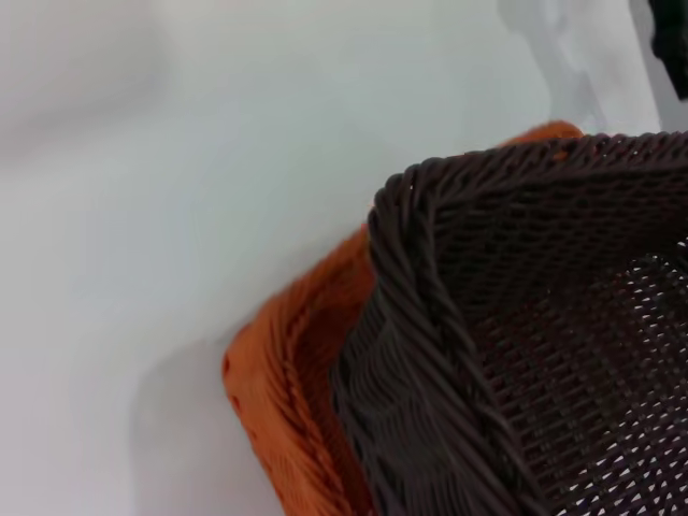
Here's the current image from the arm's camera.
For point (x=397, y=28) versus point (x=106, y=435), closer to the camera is point (x=106, y=435).
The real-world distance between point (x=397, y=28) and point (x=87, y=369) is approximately 302 millimeters.
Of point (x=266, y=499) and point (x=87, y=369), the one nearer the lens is point (x=87, y=369).
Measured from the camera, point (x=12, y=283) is 286 millimeters away.
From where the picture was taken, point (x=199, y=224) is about 347 millimeters away.
